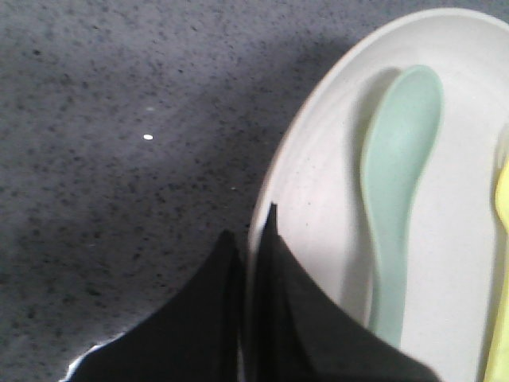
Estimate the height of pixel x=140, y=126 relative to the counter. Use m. 0.000 m
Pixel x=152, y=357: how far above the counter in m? 0.117 m
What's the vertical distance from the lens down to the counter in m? 0.180 m
